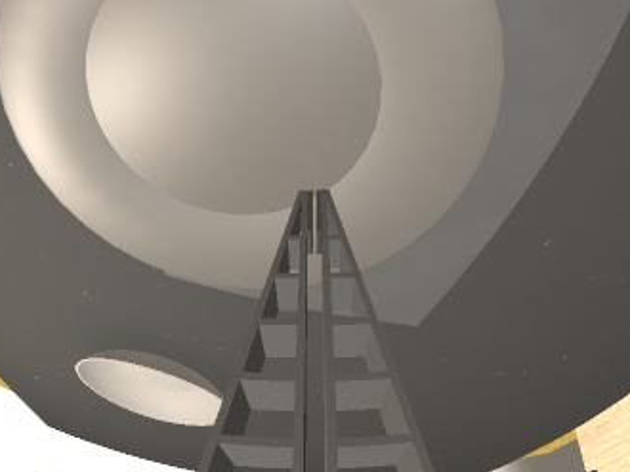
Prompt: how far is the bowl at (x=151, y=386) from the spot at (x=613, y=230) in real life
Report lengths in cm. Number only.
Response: 51.0

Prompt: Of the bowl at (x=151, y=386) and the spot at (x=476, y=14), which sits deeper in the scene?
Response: bowl at (x=151, y=386)

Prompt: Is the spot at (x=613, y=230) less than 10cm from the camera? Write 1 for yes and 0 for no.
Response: 0

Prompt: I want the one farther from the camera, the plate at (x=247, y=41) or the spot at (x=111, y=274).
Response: spot at (x=111, y=274)

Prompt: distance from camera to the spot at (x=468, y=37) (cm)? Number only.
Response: 14.8

